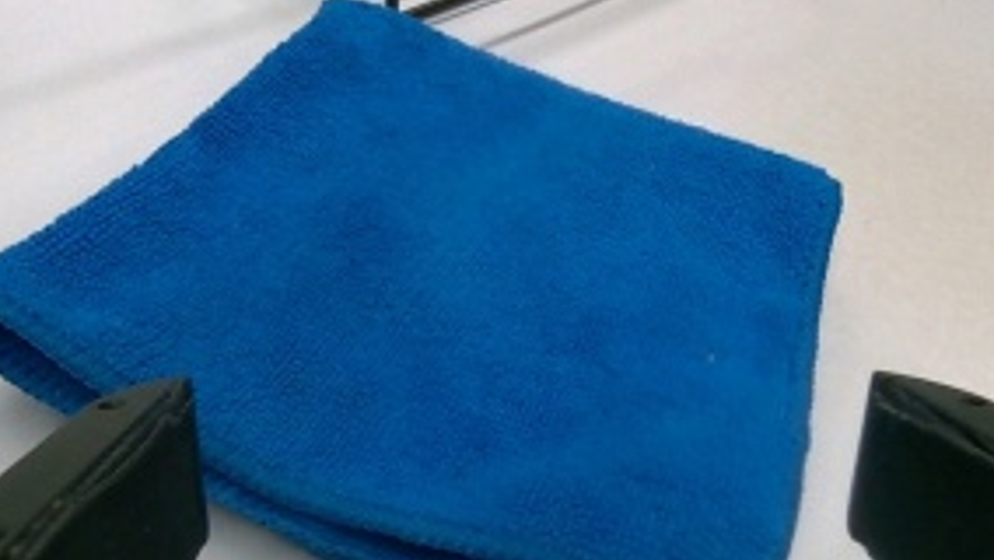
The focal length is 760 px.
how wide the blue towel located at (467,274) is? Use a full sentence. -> The breadth of the blue towel located at (467,274) is about 15.8 centimeters.
